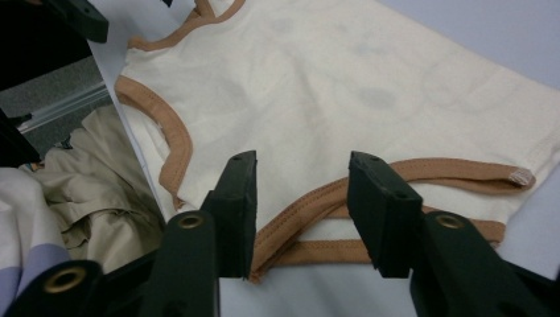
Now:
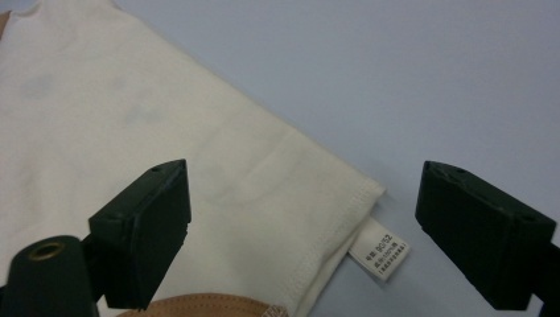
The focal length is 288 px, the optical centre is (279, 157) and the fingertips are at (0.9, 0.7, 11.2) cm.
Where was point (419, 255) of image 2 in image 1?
out of view
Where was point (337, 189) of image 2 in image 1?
[558, 108]
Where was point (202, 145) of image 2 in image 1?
[427, 72]
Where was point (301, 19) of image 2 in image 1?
out of view
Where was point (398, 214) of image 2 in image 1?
out of view
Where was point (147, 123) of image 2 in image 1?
[377, 54]
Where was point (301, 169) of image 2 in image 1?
[519, 94]
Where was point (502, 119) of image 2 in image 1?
out of view
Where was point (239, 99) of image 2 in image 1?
[451, 44]
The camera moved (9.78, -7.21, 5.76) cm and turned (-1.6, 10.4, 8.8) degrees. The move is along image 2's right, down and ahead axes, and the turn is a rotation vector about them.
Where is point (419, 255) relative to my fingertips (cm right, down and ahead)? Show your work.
In image 1: out of view, so can't triangulate
Estimated depth ~ 12.3 cm
Right of the camera = (x - centre x) * depth / focal length = (419 - 279) * 12.3 / 288 = 6.0 cm
Down from the camera = (y - centre y) * depth / focal length = (255 - 157) * 12.3 / 288 = 4.2 cm
Offset = (right, down, depth) - fingertips = (6.0, 4.2, 12.3) - (0.9, 0.7, 11.2) = (5.1, 3.5, 1.1) cm
Is that point where the fingertips would close? no
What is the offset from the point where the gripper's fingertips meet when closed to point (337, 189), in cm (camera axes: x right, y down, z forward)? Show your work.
In image 1: (558, 108)
Lens distortion: small
Corrected for the turn = (558, 108) rotated by (1.6, -10.4, -8.8) degrees = (463, 74)
Shift in x = 463 - 337 = 126 px
Pixels from centre = 463 - 279 = 184 px
Depth = (focal length * move right - pixels from centre * move ahead) / shift = (288 * 9.78 - 184 * 5.76) / 126 = (2816.64 - 1059.84) / 126 = 1756.8 / 126 = 13.9 cm
Right of the camera = (x - centre x) * depth / focal length = (337 - 279) * 13.9 / 288 = 2.8 cm
Down from the camera = (y - centre y) * depth / focal length = (189 - 157) * 13.9 / 288 = 1.5 cm
Offset = (right, down, depth) - fingertips = (2.8, 1.5, 13.9) - (0.9, 0.7, 11.2) = (1.9, 0.8, 2.7) cm
Is that point where the fingertips would close? no
